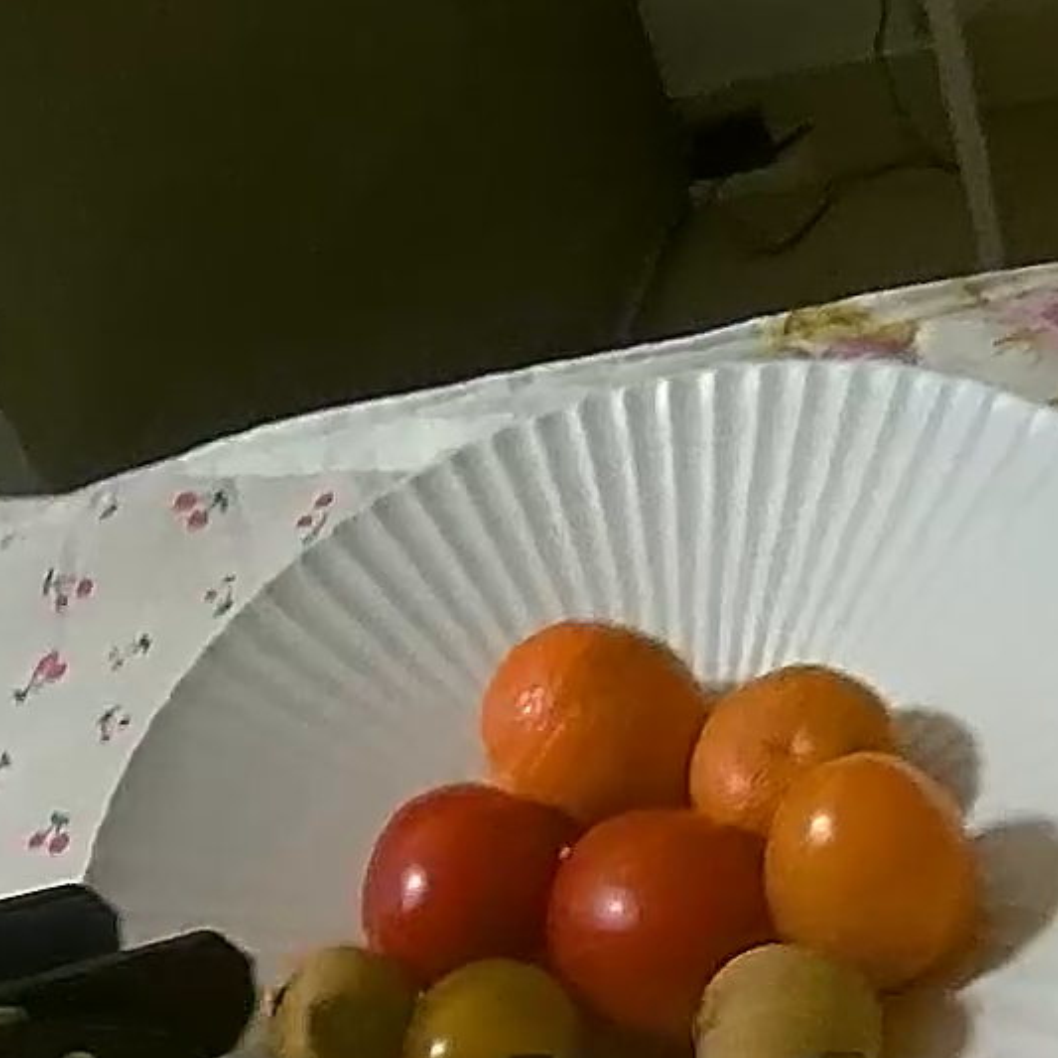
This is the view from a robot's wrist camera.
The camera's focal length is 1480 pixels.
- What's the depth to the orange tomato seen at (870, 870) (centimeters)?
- Looks like 21.3 cm.
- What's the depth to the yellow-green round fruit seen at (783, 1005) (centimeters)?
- Looks like 20.3 cm.
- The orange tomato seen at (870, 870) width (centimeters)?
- The orange tomato seen at (870, 870): about 3.1 cm.
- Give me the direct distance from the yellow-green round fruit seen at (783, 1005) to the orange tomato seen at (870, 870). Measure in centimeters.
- approx 2.4 cm
